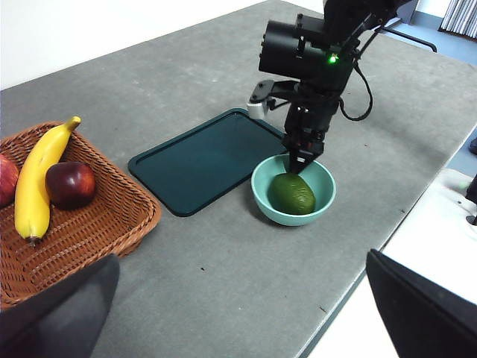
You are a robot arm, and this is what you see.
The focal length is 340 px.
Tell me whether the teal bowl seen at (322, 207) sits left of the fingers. No.
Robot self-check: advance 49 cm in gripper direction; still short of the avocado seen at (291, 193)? No.
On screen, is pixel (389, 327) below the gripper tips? Yes.
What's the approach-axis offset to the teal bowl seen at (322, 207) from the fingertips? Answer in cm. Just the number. 33.2
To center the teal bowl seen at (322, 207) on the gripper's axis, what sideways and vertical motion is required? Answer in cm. 11.1 to the right, then 13.6 down
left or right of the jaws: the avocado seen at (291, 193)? right
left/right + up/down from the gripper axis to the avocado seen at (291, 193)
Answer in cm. 6.8 to the right, then 11.8 down
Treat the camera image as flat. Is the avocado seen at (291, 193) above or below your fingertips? Above.
